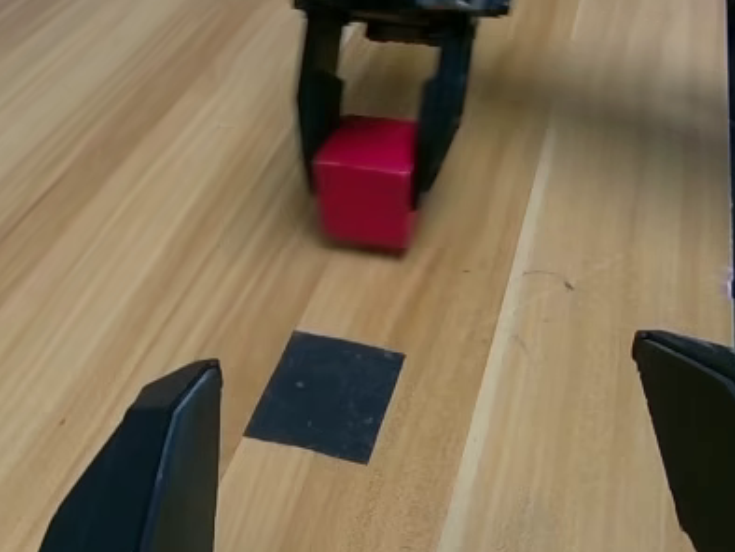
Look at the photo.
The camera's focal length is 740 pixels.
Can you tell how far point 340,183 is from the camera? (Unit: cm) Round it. about 31 centimetres
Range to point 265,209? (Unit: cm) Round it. about 36 centimetres
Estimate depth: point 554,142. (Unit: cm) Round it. about 39 centimetres
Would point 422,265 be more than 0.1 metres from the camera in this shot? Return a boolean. true
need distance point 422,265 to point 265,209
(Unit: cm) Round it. about 9 centimetres
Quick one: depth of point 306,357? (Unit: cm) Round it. about 30 centimetres
